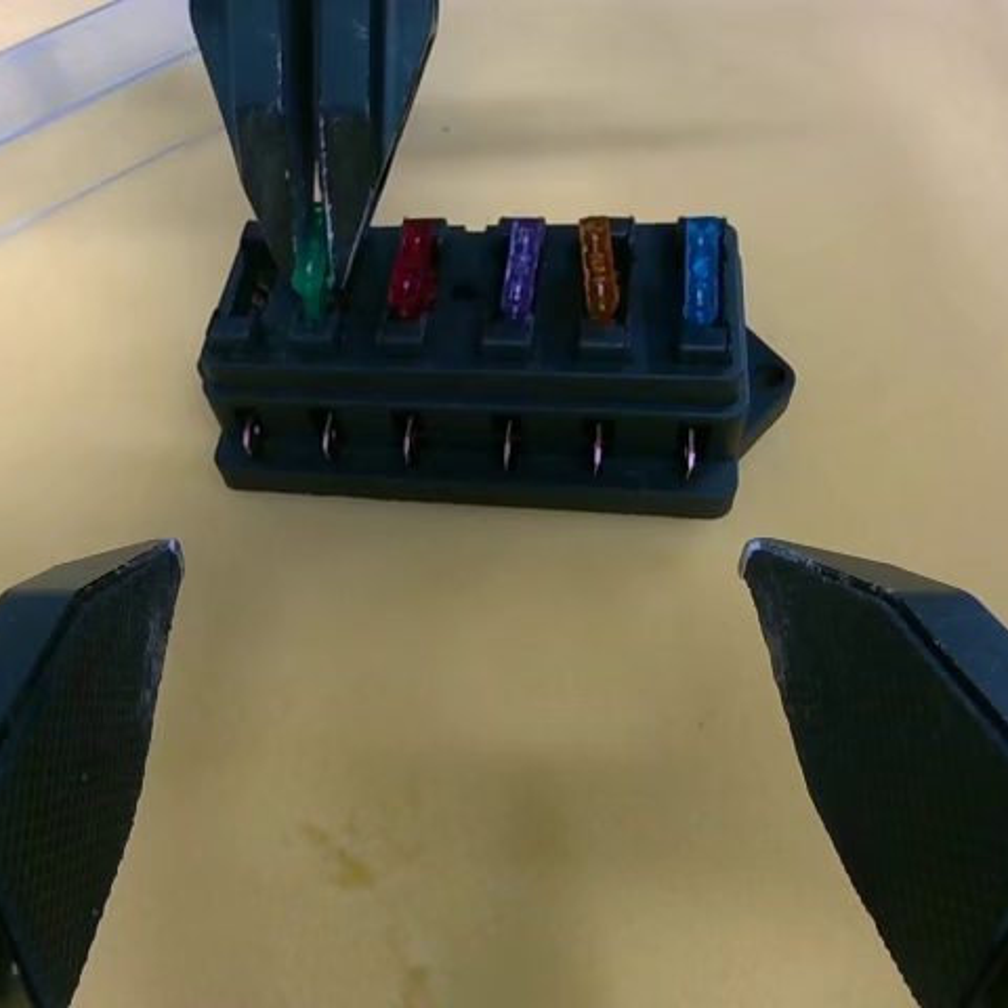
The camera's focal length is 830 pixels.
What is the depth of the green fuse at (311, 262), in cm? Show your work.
True size ≈ 1.7 cm
Edge pixels: (311, 213), (311, 320)
Size in pixels = 320 - 213 = 107 px
Distance = focal length × true size / size in pixels = 830 × 1.7 / 107 = 13.2 cm
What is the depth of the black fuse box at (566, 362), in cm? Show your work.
True size ≈ 10.6 cm
Edge pixels: (205, 340), (792, 376)
Size in pixels = √((792 - 205)² + (376 - 340)²) = 588 px
Distance = focal length × true size / size in pixels = 830 × 10.6 / 588 = 15.0 cm
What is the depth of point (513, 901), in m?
0.12
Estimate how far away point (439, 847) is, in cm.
12.3
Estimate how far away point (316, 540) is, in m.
0.16
